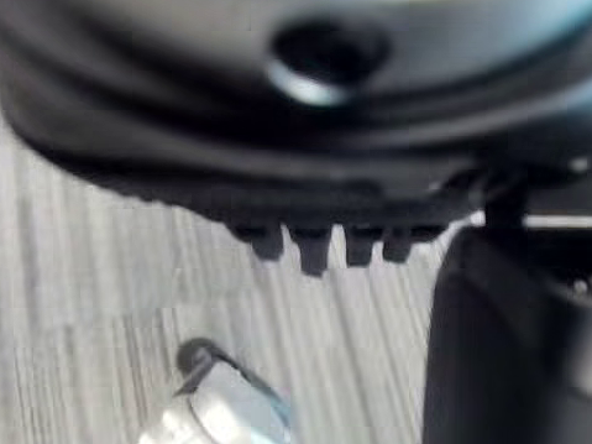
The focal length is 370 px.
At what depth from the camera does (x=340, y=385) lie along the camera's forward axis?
0.566 meters

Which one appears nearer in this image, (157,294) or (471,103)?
(471,103)

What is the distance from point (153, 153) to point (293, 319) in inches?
21.77

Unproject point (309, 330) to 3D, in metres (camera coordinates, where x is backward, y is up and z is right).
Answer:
(-0.581, -0.178, 0.022)

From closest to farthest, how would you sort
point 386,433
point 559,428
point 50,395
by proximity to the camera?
point 559,428, point 50,395, point 386,433

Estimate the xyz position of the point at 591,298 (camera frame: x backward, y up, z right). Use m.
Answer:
(-0.036, -0.008, 0.033)

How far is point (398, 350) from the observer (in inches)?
24.01

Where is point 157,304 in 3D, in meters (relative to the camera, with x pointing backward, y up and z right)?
(-0.544, -0.121, -0.194)

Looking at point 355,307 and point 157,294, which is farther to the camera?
point 355,307

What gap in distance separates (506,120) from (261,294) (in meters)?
0.556

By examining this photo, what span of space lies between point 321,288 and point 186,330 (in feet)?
0.713

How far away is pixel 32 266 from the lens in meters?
0.530

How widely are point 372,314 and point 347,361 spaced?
9.3cm

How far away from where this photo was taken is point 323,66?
4.8 centimetres

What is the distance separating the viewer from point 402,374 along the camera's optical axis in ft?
1.960

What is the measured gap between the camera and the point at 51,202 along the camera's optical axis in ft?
1.838

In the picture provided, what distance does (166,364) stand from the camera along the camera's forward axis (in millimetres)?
521

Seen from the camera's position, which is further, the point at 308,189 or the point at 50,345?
the point at 50,345

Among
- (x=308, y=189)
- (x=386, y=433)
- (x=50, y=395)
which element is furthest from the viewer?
(x=386, y=433)

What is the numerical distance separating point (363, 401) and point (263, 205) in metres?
0.596

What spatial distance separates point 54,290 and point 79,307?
1.47 inches

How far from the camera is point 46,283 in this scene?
1.725 feet

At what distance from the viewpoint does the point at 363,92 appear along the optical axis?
4.7cm
